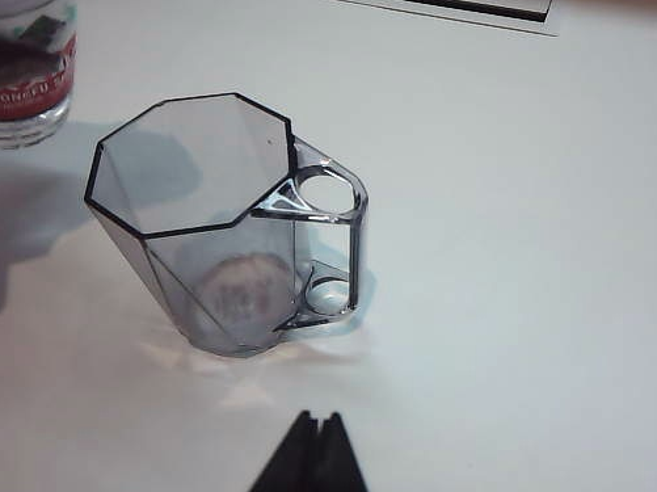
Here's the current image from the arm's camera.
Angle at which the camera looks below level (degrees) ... 52
